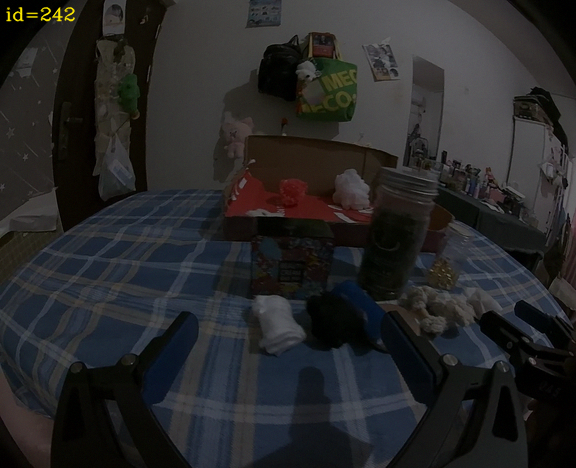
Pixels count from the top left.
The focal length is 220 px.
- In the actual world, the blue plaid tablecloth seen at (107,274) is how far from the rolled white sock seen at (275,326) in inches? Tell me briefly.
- About 8.1 inches, straight-line.
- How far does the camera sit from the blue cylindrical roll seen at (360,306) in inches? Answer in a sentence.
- The camera is 6.6 inches from the blue cylindrical roll seen at (360,306).
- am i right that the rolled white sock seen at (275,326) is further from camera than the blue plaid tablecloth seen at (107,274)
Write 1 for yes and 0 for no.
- 0
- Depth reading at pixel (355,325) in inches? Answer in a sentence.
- The camera is 5.8 inches from pixel (355,325).
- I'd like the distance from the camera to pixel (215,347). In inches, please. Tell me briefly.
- Close to 5.6 inches.
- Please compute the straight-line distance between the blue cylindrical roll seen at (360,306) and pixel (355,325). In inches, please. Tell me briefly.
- Around 0.9 inches, point to point.
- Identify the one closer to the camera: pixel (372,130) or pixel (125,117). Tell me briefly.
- Should be pixel (125,117).
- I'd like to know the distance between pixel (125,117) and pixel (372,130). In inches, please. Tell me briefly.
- Roughly 58.4 inches.
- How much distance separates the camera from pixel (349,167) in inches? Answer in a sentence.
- That's 19.5 inches.
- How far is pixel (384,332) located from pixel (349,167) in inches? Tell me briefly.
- About 18.6 inches.
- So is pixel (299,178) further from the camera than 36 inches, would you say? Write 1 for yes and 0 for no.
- 0
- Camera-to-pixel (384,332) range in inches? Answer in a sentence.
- It's about 4.0 inches away.
